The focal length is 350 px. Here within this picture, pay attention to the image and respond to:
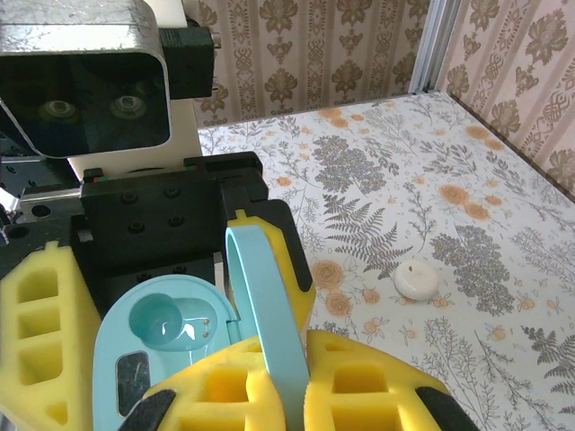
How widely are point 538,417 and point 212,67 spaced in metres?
0.40

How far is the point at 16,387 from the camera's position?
0.09 meters

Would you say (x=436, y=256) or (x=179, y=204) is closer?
(x=179, y=204)

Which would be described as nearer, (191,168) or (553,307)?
(191,168)

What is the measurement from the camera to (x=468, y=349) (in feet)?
1.18

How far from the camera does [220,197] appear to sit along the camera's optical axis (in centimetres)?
14.3

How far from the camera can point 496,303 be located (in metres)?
0.40

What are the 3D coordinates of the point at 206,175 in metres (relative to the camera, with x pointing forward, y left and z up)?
(0.145, 0.035, 0.016)

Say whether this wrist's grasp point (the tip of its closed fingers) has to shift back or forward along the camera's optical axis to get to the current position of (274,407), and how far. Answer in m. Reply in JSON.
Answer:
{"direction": "back", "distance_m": 0.035}

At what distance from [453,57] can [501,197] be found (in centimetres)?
34.9

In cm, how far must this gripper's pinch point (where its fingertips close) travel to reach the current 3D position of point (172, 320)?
3.8

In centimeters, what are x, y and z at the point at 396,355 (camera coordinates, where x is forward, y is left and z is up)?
(35.7, -10.9, -14.3)

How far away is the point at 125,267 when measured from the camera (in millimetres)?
151

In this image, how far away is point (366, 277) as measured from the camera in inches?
16.54

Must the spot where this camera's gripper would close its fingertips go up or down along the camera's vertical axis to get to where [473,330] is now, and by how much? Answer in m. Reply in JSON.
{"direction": "down", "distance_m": 0.088}

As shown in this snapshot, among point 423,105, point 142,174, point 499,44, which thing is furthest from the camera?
point 423,105

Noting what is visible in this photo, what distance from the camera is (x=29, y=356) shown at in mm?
96

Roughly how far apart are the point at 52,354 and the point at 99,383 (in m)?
0.02

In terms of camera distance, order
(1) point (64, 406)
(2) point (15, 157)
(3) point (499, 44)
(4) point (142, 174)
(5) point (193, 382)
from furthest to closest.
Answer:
(3) point (499, 44) > (2) point (15, 157) > (4) point (142, 174) > (1) point (64, 406) > (5) point (193, 382)

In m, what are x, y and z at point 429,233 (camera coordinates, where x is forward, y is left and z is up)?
(0.465, -0.184, -0.025)

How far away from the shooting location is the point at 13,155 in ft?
0.69

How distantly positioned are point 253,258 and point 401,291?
1.160 feet

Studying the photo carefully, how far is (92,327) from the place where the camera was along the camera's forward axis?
110 millimetres

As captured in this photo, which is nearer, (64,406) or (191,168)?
(64,406)

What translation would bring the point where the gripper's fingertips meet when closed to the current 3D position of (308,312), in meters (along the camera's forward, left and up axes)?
(0.030, -0.005, 0.001)

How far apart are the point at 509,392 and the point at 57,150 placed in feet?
1.33
